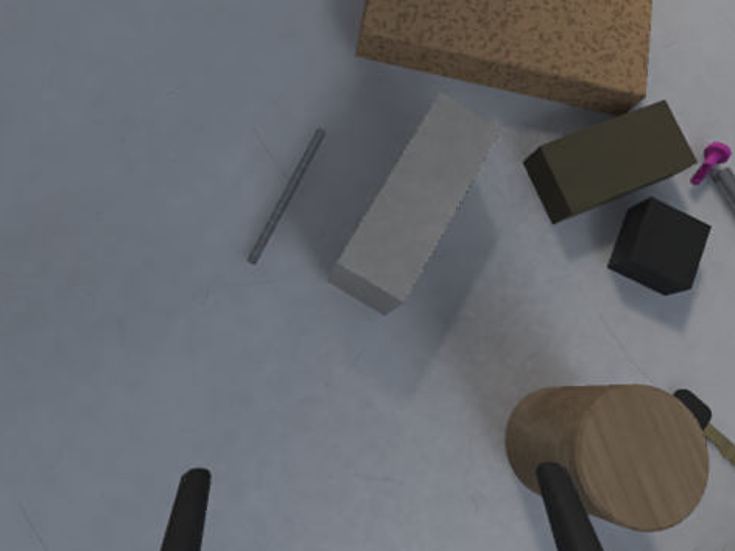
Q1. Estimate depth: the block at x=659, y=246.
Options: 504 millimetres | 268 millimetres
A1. 268 millimetres

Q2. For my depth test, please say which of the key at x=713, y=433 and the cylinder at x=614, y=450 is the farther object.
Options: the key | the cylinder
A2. the key

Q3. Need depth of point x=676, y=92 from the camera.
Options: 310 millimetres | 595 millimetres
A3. 310 millimetres

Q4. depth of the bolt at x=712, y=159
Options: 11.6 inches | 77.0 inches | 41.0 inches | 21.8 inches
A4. 11.6 inches

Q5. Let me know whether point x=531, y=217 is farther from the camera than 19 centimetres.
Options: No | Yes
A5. Yes

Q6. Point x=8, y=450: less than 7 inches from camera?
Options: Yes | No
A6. No

